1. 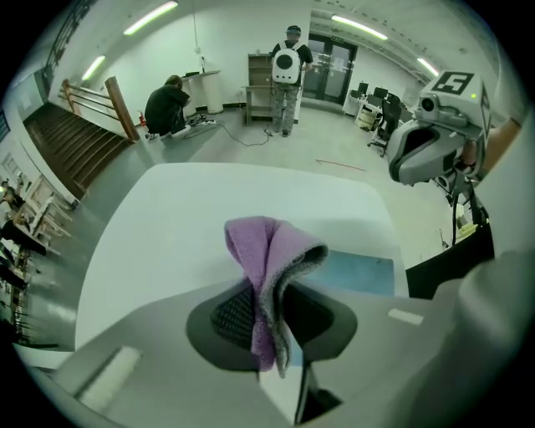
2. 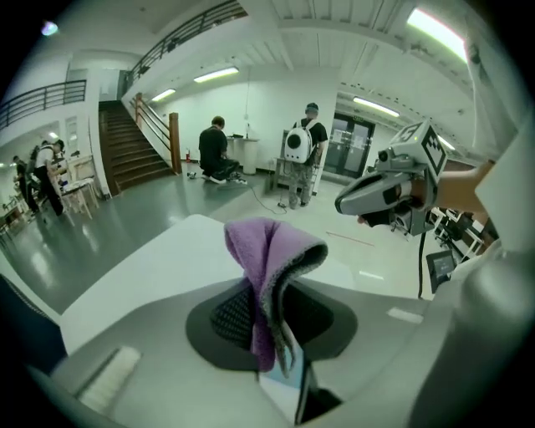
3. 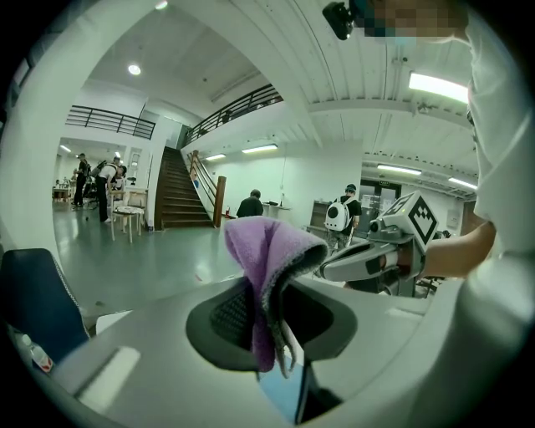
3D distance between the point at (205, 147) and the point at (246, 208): 3.3 metres
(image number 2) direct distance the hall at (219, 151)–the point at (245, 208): 1.0 metres
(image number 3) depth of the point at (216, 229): 2.7 metres
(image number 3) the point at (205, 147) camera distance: 3.9 metres
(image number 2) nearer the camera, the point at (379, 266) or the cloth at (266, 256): the cloth at (266, 256)
